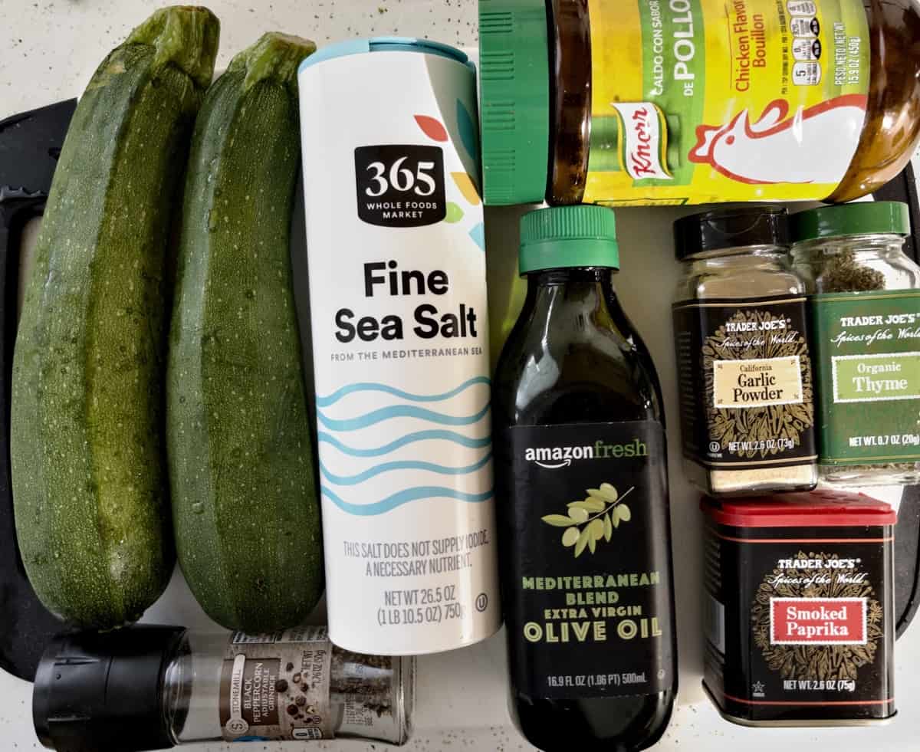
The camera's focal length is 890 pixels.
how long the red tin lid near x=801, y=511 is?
6.9 centimetres
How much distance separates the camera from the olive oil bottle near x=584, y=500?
30.1 centimetres
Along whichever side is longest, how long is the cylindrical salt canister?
20.5 centimetres
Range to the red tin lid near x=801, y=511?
32.1 centimetres
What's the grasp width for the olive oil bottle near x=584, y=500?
5.7 centimetres
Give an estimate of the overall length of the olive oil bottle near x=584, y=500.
18.4 centimetres
